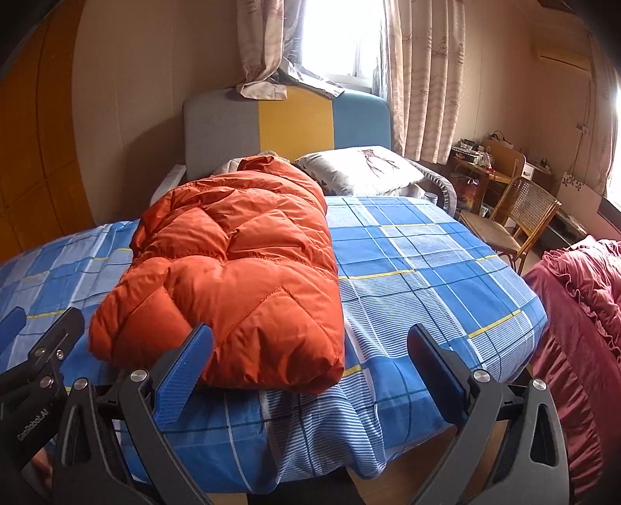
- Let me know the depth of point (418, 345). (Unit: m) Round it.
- 0.10 metres.
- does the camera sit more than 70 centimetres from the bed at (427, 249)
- No.
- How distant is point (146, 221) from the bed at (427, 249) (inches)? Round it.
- 20 inches.
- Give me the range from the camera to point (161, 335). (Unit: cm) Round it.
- 15 centimetres.
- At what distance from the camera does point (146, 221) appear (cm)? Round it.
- 26 centimetres.
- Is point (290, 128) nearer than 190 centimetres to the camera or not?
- Yes.
